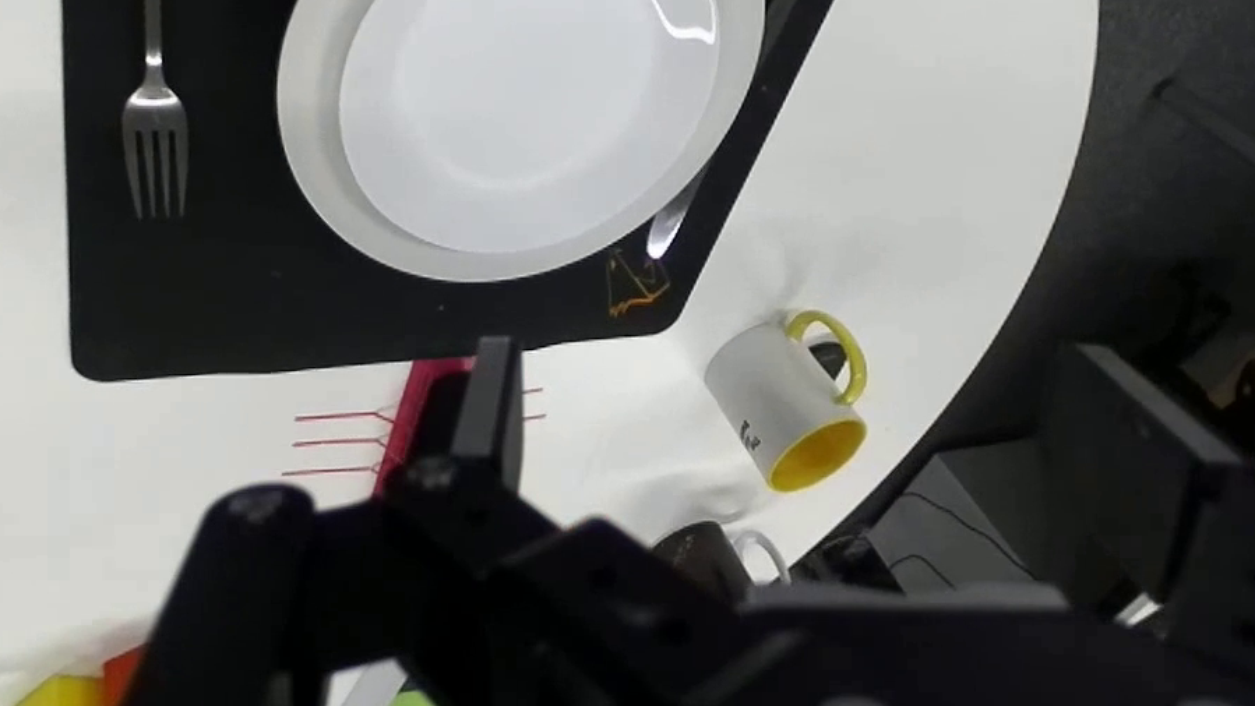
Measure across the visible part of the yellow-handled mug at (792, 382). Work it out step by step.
Actual span ≈ 11.8 cm
Endpoints: (757, 324), (843, 464)
Apparent span = sqrt((843 - 757)^2 + (464 - 324)^2) = 164 px
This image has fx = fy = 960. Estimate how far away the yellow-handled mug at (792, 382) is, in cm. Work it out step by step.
Distance = focal length * actual span / apparent span = 960 * 11.8 / 164 = 69.1 cm
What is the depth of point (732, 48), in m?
0.489
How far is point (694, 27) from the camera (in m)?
0.478
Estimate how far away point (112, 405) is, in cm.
51.2
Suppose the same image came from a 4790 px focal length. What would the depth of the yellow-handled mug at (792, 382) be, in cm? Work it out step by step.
Distance = focal length * actual span / apparent span = 4790 * 11.8 / 164 = 344.6 cm
